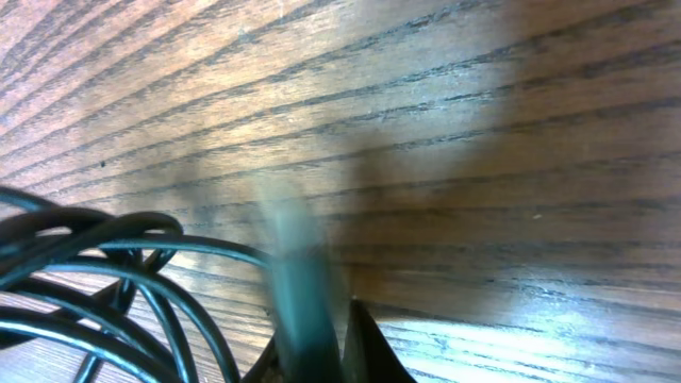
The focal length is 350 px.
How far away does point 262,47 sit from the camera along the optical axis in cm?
8.0

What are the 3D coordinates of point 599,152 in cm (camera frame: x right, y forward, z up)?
(4.7, 6.2, 0.7)

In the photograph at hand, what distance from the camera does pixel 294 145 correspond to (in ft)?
0.29

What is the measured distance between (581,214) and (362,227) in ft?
0.15

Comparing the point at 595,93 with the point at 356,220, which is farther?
the point at 356,220

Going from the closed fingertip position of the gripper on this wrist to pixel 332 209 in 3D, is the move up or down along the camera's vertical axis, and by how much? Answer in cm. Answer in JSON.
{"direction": "up", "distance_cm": 3.0}

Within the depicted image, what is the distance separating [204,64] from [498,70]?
69 millimetres

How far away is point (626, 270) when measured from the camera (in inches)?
2.66

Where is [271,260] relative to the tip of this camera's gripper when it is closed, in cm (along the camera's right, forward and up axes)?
(-2.0, 1.1, 1.3)

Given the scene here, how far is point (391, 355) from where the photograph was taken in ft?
0.21

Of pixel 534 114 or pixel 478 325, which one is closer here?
pixel 534 114

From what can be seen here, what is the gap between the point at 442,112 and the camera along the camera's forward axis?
0.07 metres

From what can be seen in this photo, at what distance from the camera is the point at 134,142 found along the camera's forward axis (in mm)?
111

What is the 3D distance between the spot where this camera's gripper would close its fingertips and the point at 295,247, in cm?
2.3

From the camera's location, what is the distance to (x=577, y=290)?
73 millimetres

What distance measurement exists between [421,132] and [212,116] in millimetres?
56

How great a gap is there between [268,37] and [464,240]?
6.4 cm

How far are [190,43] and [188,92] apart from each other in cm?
1.3

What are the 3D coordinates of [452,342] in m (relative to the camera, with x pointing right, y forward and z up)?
(0.030, 0.091, -0.040)

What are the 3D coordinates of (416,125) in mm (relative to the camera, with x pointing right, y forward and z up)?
(17, 73, 14)

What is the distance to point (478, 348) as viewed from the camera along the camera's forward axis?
8.8 cm

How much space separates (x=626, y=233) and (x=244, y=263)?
3.88 inches

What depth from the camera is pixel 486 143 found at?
0.225ft

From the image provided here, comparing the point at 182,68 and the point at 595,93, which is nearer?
the point at 595,93

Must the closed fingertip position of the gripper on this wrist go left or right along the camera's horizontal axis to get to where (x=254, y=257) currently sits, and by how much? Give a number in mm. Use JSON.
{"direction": "left", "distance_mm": 25}
